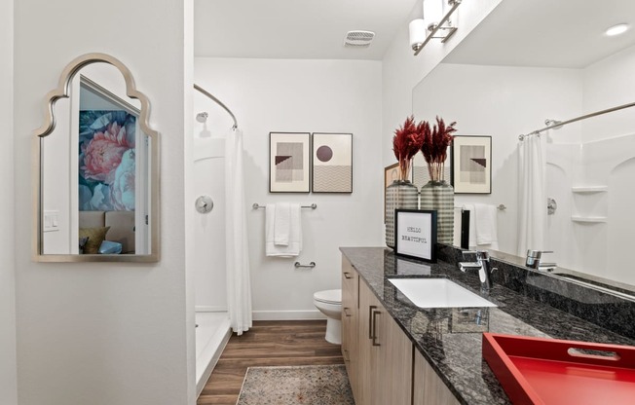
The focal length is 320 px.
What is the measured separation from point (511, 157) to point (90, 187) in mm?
1848

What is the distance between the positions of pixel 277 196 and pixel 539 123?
7.98ft

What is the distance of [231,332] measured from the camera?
9.23ft

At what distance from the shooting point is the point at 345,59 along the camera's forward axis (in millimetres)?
3254

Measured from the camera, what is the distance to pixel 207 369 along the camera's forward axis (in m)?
2.13

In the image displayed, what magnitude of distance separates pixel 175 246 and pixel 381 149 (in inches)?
92.4

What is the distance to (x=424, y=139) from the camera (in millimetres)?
1872

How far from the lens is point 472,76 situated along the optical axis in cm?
157

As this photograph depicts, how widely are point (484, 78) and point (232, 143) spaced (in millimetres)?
2043

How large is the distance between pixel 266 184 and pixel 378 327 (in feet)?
7.36

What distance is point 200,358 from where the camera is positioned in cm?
220

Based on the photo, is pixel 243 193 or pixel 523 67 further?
pixel 243 193

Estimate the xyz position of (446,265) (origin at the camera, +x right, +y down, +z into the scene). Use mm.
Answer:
(680, 331, 1706)

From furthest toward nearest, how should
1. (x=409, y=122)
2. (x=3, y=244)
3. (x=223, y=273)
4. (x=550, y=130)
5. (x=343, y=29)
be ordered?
(x=223, y=273), (x=343, y=29), (x=409, y=122), (x=3, y=244), (x=550, y=130)

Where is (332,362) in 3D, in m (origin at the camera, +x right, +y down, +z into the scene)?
(0.11, 1.18, 2.38)

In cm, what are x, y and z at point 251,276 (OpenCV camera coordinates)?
(-66, 74, 324)

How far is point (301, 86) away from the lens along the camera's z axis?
3.24 meters

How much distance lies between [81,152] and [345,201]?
2.27m

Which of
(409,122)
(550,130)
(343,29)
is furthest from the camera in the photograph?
(343,29)

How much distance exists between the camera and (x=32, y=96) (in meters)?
1.47

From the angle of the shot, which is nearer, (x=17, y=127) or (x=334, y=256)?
(x=17, y=127)

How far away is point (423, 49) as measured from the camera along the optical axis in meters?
2.21

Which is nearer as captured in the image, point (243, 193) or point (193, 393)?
point (193, 393)
